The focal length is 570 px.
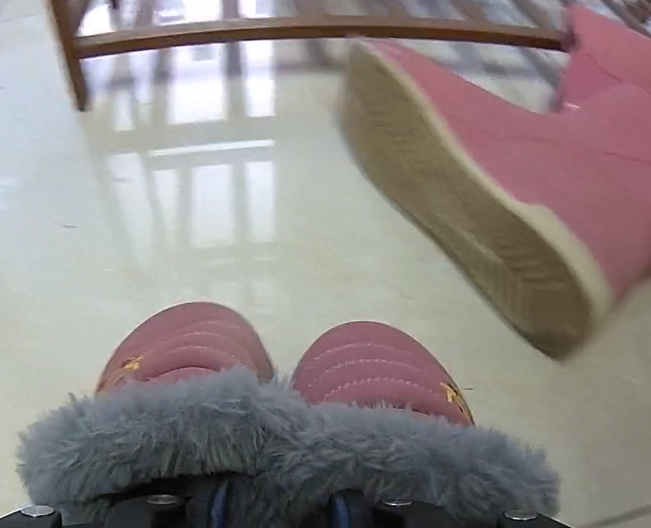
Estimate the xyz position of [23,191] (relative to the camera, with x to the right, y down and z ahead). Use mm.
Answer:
(-212, -57, 367)

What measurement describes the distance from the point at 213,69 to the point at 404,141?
0.222 meters

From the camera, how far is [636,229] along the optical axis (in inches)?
11.50

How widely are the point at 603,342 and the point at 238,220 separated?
234mm

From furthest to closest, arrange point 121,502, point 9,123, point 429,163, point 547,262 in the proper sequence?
point 9,123, point 429,163, point 547,262, point 121,502

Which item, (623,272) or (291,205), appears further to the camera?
(291,205)

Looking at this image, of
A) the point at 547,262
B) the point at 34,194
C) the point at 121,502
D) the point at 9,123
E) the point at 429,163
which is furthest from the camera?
the point at 9,123

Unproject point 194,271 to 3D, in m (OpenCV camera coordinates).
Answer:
(-0.075, 0.004, 0.325)

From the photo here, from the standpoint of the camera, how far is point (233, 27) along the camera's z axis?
415 millimetres

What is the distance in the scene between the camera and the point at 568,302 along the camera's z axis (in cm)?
26.8

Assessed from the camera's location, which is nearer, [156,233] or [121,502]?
[121,502]

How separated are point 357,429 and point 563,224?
0.201 m

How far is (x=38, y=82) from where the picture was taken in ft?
1.520

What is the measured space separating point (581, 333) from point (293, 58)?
0.346 metres

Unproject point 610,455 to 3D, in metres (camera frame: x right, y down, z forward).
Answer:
(0.153, 0.095, 0.266)

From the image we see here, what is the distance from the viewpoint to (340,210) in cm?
36.5

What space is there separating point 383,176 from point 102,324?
0.196 metres

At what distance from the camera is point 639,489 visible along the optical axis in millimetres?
253

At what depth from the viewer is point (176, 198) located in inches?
14.39

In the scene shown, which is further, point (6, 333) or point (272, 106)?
point (272, 106)

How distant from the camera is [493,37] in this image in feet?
1.471

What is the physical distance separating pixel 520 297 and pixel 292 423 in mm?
215

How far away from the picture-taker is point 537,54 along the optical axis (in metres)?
0.540
